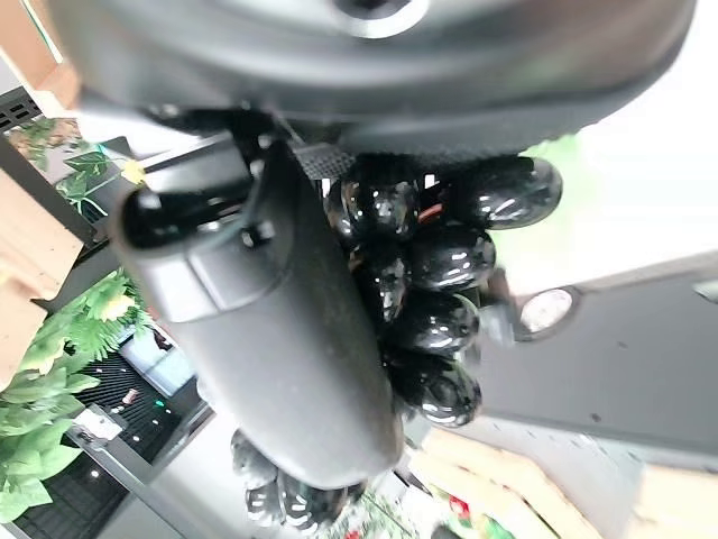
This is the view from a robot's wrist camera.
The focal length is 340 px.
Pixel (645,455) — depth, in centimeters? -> 44 cm, roughly.
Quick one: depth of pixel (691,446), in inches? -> Looks like 16 in.
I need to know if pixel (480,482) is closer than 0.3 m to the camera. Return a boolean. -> False
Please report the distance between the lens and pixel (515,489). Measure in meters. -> Close to 0.69 m.
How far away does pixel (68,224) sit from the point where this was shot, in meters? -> Roughly 0.26 m.
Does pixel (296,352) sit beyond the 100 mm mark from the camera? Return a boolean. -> False
